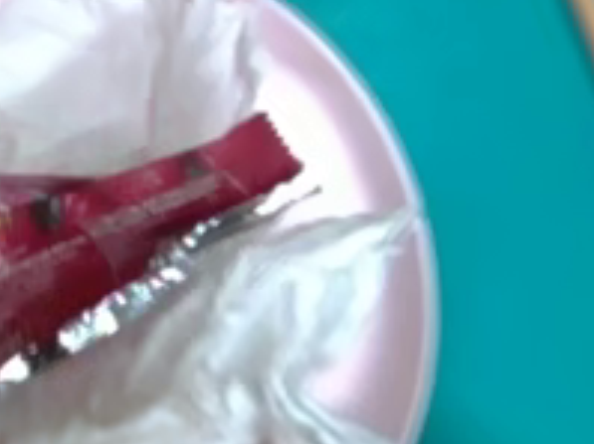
Q1. At what distance from the camera does the spot at (353, 365) appear in centimeters? Leave out the unit.
A1. 23.8

Q2. How far are the spot at (422, 272) and the spot at (434, 43) from each other in centimeters? Leave out the unit.
A2. 6.3

Q3. Camera distance of the spot at (431, 433) in centimeters? Leave out the unit.
A3. 25.8

